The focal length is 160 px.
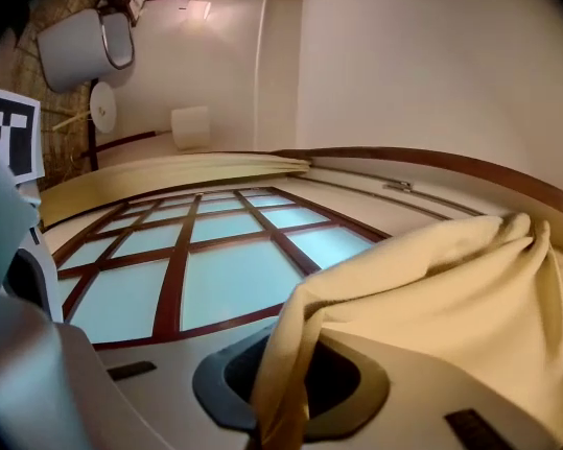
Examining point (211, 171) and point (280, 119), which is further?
point (280, 119)

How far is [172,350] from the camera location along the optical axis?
0.148 metres

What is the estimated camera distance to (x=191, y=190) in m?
1.152

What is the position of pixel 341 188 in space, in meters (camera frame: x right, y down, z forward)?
(0.436, -0.276, 1.106)

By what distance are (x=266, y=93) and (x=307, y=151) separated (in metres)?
1.509

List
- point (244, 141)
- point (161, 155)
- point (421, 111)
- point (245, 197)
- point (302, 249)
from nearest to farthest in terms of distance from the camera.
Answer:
point (302, 249), point (421, 111), point (245, 197), point (161, 155), point (244, 141)

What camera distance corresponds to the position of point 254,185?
4.431 feet

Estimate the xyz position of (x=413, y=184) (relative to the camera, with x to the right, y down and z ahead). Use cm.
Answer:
(64.1, -21.4, 61.9)

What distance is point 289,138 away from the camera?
227.4cm

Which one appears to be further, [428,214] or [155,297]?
[428,214]

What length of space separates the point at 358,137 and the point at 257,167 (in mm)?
803

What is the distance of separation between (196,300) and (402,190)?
935 millimetres

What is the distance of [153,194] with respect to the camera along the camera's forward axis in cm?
104.0

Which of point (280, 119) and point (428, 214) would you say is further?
point (280, 119)

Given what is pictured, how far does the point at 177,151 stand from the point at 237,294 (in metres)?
2.016

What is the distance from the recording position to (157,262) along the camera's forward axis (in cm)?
33.3

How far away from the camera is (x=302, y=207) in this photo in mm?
759

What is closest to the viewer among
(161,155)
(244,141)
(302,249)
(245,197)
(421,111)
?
(302,249)

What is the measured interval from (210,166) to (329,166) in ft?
2.934

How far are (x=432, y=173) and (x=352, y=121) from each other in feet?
2.605

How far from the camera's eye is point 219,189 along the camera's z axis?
1226 mm

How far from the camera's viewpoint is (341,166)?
42.18 inches

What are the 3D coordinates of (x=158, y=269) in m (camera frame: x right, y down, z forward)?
(-0.285, 0.097, 0.309)
